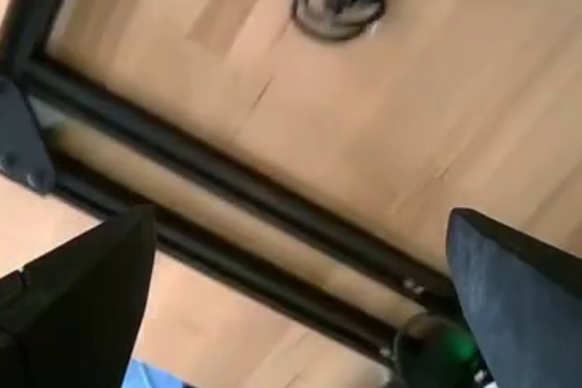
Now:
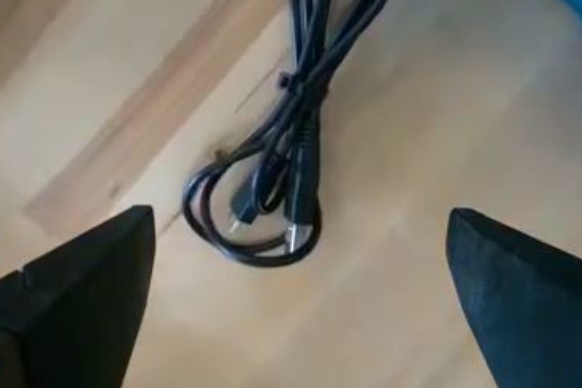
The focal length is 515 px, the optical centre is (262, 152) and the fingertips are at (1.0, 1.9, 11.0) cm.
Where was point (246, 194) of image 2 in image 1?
out of view
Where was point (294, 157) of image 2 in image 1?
out of view
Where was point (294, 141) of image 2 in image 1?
out of view
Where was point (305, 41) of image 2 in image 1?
out of view
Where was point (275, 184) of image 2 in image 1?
out of view
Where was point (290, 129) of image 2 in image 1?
out of view
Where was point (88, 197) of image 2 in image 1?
[228, 19]
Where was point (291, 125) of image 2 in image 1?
out of view
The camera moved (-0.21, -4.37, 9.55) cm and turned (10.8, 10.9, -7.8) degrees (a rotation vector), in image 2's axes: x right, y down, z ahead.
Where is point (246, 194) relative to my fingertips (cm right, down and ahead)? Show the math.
Match in image 1: out of view, so can't triangulate
Estimated depth ≈ 18.9 cm
Right of the camera = (x - centre x) * depth / focal length = (246 - 262) * 18.9 / 515 = -0.6 cm
Down from the camera = (y - centre y) * depth / focal length = (194 - 152) * 18.9 / 515 = 1.5 cm
Offset = (right, down, depth) - fingertips = (-0.6, 1.5, 18.9) - (1.0, 1.9, 11.0) = (-1.6, -0.4, 7.9) cm
Between the fingers? no
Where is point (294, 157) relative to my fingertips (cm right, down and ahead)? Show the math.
Match in image 1: out of view, so can't triangulate
Estimated depth ≈ 18.4 cm
Right of the camera = (x - centre x) * depth / focal length = (294 - 262) * 18.4 / 515 = 1.1 cm
Down from the camera = (y - centre y) * depth / focal length = (157 - 152) * 18.4 / 515 = 0.2 cm
Offset = (right, down, depth) - fingertips = (1.1, 0.2, 18.4) - (1.0, 1.9, 11.0) = (0.1, -1.7, 7.4) cm
Between the fingers? no
